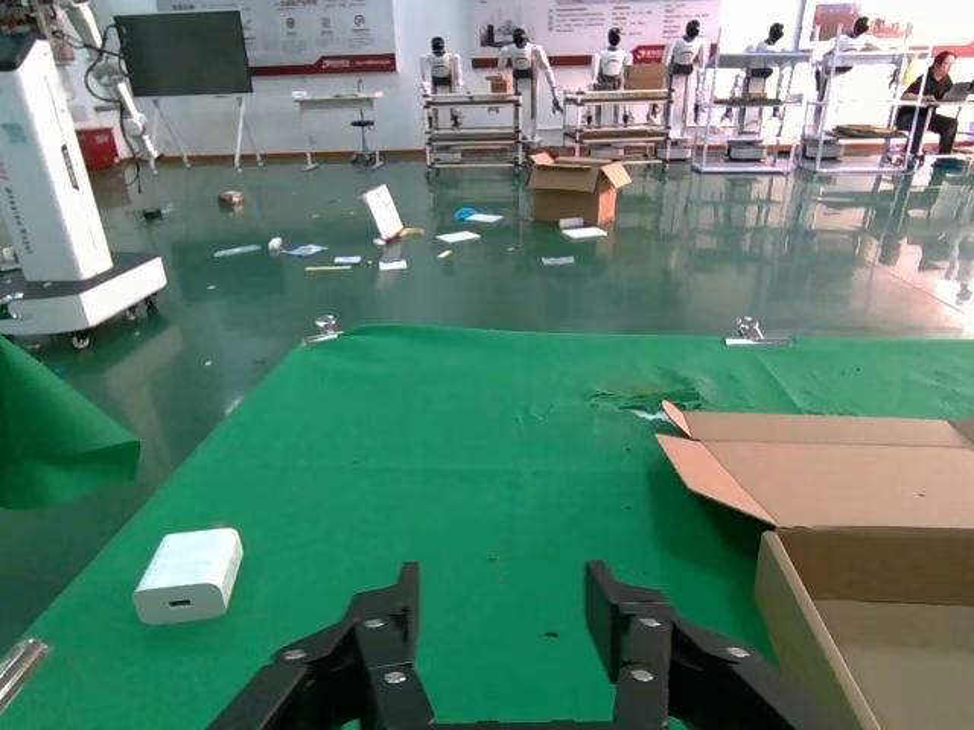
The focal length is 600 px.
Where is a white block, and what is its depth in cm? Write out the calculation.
Pixel: (187, 575)
Opposite edges: (183, 533), (193, 621)
Span in the image = √((193 − 183)² + (621 − 533)²) = 89 px
Actual span ≈ 6.4 cm
Depth = focal length × actual span / span in the image = 600 × 6.4 / 89 = 43.1 cm
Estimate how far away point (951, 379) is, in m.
0.72
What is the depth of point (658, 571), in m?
0.44
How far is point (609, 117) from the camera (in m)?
5.09
